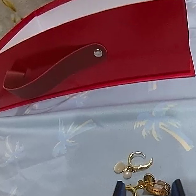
lens-to-pearl-drop earring at pixel [134, 164] distance:
139 millimetres
spatial distance the spot at [128, 49] to the pearl-drop earring at pixel [134, 164]:
119 millimetres
distance from camera to the spot at [57, 88]:
264 millimetres
the spot at [182, 7] depth:
152 millimetres
camera-to-spot at [109, 165] distance:
148 millimetres
farther object (the spot at [13, 26] | the spot at [4, 120]):
The spot at [13, 26]
